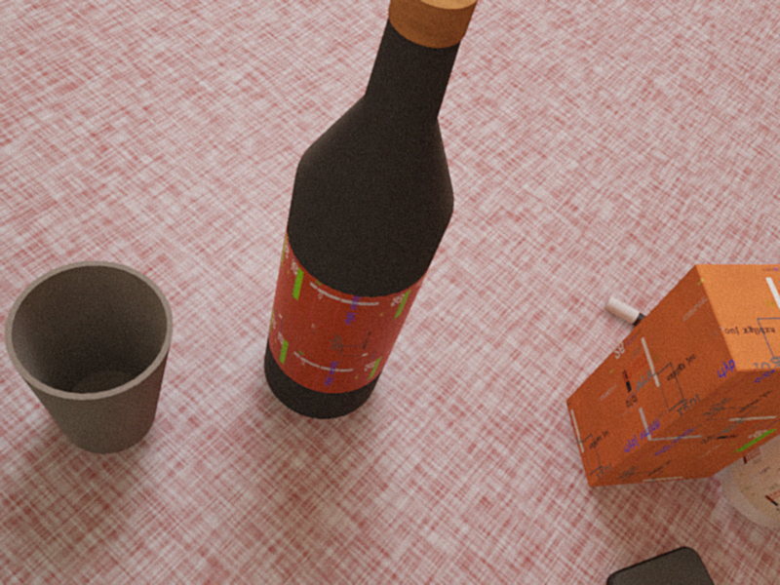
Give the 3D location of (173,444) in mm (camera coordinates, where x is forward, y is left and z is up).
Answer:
(479, 130, -91)

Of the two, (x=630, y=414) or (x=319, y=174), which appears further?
(x=630, y=414)

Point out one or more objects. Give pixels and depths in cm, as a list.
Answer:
- bottle (366, 219): 34.3 cm
- cup (93, 350): 47.0 cm

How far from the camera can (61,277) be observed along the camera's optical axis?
41.1cm

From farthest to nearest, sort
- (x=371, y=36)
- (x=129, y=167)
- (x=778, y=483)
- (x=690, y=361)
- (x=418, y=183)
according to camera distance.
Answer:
(x=371, y=36) > (x=129, y=167) > (x=778, y=483) > (x=690, y=361) > (x=418, y=183)

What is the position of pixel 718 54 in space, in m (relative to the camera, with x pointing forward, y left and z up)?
(0.802, -0.329, 0.239)

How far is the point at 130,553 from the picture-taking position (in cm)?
44.2

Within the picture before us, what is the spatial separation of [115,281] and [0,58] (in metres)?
0.293

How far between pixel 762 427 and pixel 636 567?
11.5 centimetres

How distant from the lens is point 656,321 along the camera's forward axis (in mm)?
444

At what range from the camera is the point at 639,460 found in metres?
0.484

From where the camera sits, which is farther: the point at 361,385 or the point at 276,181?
the point at 276,181

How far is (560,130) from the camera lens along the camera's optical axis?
2.280 feet

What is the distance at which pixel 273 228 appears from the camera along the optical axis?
0.577 m

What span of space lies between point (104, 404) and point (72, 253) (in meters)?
0.181

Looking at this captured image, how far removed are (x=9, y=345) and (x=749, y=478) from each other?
1.460 feet

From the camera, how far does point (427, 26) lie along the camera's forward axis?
0.277m

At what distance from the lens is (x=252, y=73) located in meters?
0.653
